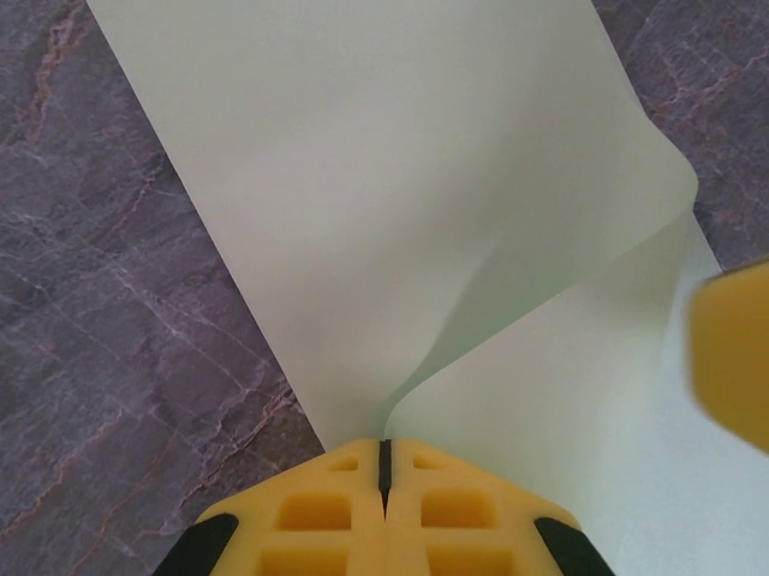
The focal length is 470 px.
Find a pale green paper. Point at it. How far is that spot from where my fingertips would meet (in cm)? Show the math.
Where the fingertips would meet: at (384, 463), depth ≈ 9.4 cm
Pale green paper: at (406, 171), depth ≈ 9.7 cm
Forward = object depth − fingertip depth = 9.7 − 9.4 = 0.3 cm
Right of the fingertips ≈ 0.5 cm
Down from the fingertips ≈ -5.9 cm
Straight-line distance = √(forward² + right² + down²) = √(0.3² + 0.5² + (-5.9)²) = 5.9 cm
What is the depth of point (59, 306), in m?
0.090
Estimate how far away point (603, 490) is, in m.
0.101
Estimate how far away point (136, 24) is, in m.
0.092
